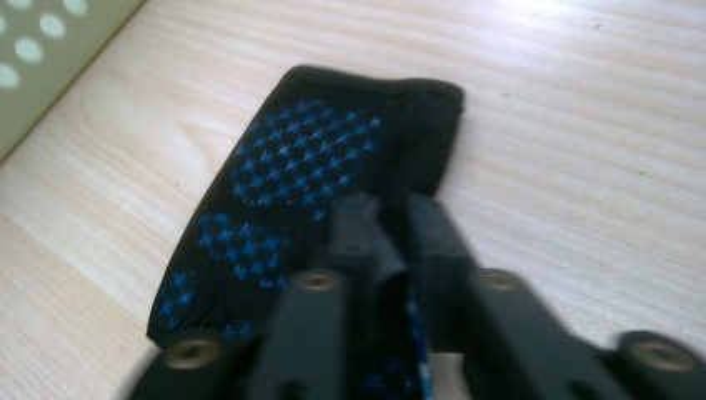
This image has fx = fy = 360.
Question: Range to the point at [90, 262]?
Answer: 13.9 cm

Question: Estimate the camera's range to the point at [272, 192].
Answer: 10.9 cm

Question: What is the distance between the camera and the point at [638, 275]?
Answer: 10.4 cm

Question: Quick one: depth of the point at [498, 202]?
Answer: 11.9 cm

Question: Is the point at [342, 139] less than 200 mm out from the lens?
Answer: yes

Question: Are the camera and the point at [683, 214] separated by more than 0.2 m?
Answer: no

